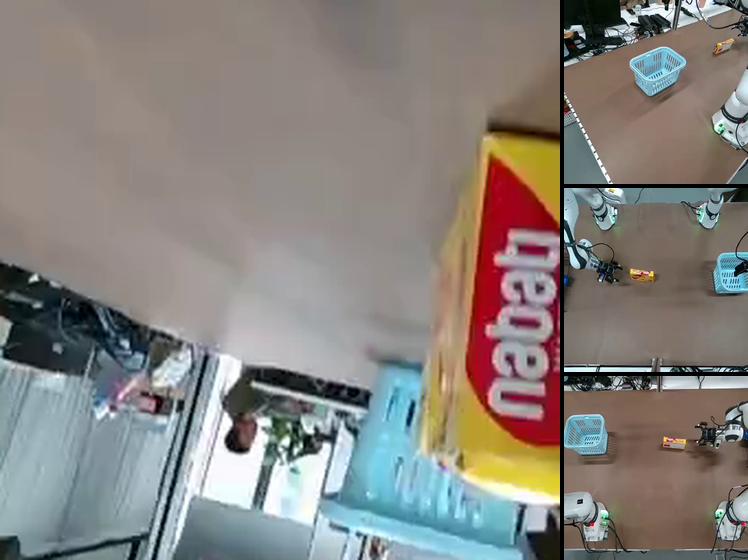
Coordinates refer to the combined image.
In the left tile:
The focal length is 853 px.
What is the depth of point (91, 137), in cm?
35.0
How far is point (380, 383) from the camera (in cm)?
95.0
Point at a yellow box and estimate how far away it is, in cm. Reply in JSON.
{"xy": [519, 314], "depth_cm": 21.4}
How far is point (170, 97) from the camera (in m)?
0.28
